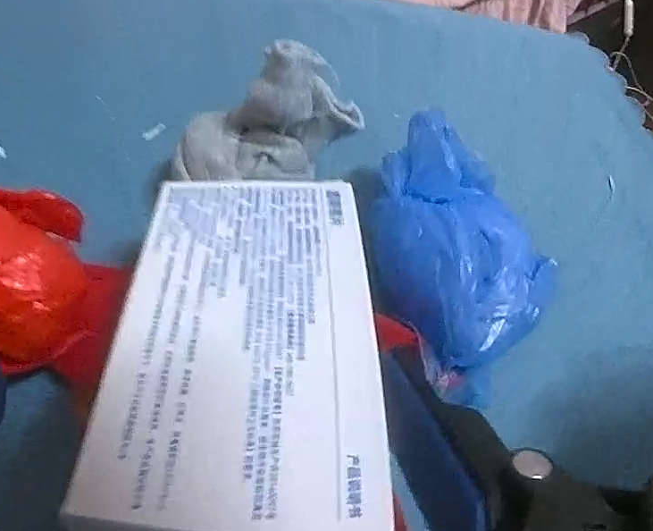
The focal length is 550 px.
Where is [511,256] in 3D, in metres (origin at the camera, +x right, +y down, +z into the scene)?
(0.061, -0.002, 0.174)

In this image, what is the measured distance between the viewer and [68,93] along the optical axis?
0.239 metres

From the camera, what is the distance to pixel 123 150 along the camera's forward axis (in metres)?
0.219

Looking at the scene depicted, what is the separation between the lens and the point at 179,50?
0.282 m

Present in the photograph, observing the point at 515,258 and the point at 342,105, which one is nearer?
the point at 515,258

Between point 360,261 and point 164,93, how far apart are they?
172 millimetres

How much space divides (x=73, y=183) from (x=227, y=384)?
0.465 ft

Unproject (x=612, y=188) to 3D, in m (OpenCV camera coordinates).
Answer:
(0.163, -0.037, 0.275)

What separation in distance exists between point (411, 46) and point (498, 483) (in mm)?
310

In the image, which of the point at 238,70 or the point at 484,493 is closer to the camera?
the point at 484,493

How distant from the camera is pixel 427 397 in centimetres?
9.6

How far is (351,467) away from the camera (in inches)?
3.51

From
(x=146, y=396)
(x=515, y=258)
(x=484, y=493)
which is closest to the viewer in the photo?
(x=484, y=493)

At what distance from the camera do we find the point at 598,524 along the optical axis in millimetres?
69

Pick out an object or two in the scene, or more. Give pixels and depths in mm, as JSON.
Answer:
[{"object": "white box", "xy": [242, 363], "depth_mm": 104}]

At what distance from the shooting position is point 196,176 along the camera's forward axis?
179 mm

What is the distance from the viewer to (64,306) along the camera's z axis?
0.415 feet

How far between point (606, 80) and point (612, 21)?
1238mm
